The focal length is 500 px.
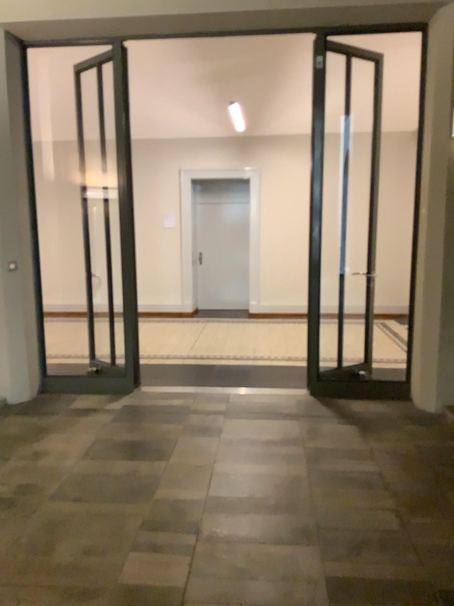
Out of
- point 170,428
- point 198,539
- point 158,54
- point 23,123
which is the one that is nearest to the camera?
point 198,539

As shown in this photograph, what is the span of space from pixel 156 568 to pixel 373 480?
143 centimetres

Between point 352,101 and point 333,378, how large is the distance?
2.57m

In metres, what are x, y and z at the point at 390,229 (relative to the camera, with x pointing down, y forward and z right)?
(-0.65, 4.88, 1.61)

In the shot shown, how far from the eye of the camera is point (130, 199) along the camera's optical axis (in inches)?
176

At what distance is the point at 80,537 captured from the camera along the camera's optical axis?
2.48 m

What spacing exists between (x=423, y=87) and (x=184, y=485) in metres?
3.42

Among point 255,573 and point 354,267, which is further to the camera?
point 354,267

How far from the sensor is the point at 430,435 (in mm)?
3648

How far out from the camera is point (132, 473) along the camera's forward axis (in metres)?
3.12

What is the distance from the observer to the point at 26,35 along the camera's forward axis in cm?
393

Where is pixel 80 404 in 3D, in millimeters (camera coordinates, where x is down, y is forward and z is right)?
(941, 4320, -1265)

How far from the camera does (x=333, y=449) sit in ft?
11.2

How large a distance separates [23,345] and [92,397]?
0.76 metres

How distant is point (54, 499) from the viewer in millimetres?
2838

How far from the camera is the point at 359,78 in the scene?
4535 millimetres

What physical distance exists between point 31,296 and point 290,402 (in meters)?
2.47

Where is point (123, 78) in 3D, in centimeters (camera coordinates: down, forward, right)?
(-189, 431, -89)

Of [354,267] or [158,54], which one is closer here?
[158,54]

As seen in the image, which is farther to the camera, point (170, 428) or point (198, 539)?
point (170, 428)

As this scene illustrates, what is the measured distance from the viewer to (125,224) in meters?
4.52

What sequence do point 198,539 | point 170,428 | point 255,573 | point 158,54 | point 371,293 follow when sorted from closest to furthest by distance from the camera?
point 255,573 → point 198,539 → point 170,428 → point 158,54 → point 371,293

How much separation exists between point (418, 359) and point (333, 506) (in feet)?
5.96
